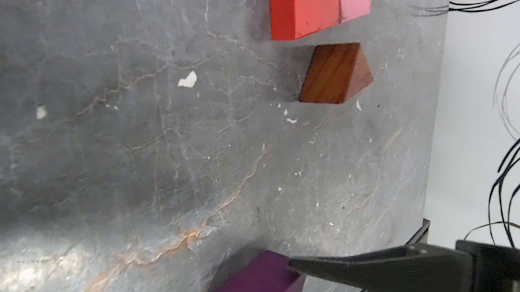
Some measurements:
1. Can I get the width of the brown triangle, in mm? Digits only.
43
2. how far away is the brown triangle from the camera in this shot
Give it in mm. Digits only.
227
